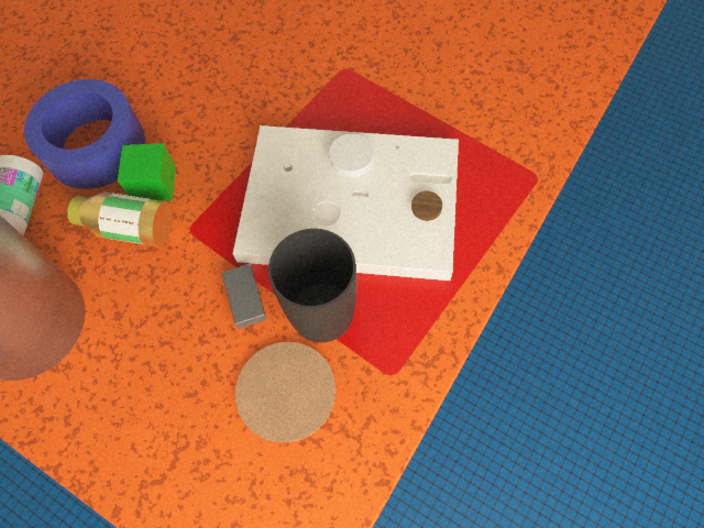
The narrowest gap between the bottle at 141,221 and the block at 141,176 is 0.8 cm.
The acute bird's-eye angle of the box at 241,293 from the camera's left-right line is 72 deg.
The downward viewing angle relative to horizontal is 65 deg.
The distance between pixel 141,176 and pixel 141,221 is 5.4 cm.
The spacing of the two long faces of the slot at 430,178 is 1.1 cm.
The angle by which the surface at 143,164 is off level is 0 deg.
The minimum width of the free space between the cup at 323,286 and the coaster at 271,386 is 0.6 cm.
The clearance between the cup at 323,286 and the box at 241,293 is 2.2 cm.
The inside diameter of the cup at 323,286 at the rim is 6.8 cm.
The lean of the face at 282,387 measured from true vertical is 90 deg.
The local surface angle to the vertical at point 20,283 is 0 deg.
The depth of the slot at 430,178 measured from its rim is 0.4 cm.
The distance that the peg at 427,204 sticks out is 0.7 cm.
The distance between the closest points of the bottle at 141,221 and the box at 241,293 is 7.3 cm.
